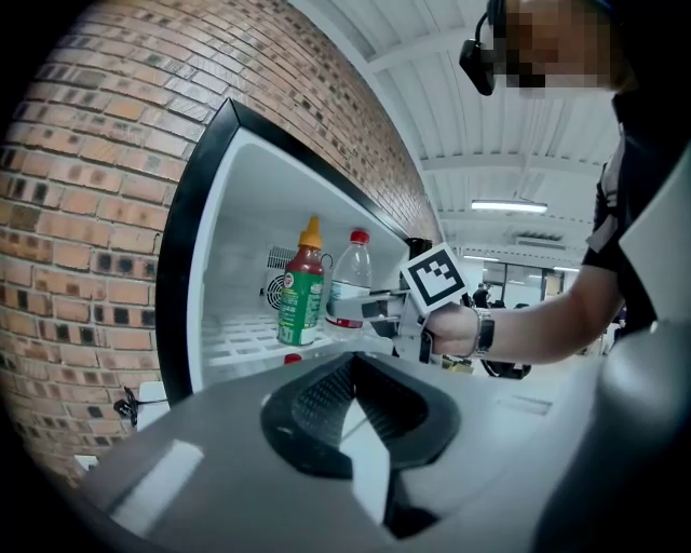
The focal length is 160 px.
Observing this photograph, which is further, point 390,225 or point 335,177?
point 390,225

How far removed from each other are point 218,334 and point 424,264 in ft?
0.895

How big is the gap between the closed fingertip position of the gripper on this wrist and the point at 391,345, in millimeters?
296

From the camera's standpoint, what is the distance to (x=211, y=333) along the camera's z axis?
0.167m

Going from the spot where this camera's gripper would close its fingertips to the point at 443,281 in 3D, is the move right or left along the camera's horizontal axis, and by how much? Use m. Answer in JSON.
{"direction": "right", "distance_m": 0.100}

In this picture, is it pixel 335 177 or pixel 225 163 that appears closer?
pixel 225 163

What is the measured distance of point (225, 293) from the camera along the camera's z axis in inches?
10.16

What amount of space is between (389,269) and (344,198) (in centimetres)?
24.2

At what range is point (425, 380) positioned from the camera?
6.7 cm

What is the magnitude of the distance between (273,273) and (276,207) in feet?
0.542

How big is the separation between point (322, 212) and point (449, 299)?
0.197 m

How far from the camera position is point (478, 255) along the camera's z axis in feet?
13.303

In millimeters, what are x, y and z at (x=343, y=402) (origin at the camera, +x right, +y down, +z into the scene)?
(-3, 85, 91)

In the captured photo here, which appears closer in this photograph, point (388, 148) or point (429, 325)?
point (429, 325)

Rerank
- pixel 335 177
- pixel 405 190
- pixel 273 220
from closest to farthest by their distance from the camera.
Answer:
pixel 335 177 < pixel 273 220 < pixel 405 190

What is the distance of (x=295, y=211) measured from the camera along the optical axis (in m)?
0.218

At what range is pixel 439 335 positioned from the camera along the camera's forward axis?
0.185 metres

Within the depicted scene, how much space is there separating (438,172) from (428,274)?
242.5 cm

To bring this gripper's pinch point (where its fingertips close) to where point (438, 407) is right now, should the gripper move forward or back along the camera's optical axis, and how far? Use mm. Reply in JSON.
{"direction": "back", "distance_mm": 63}

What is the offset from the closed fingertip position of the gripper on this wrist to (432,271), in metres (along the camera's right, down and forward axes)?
(0.089, -0.056, 0.066)

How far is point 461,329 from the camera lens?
174 millimetres

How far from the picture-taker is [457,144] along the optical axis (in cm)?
142.3

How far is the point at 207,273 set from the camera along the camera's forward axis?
23.2 cm

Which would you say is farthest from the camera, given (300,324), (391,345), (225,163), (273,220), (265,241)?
(391,345)

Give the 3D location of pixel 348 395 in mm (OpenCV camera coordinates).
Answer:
(0, 83, 95)

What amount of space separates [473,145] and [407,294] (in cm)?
238.7

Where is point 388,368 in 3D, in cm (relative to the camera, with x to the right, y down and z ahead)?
(2.2, 5.4, 8.3)
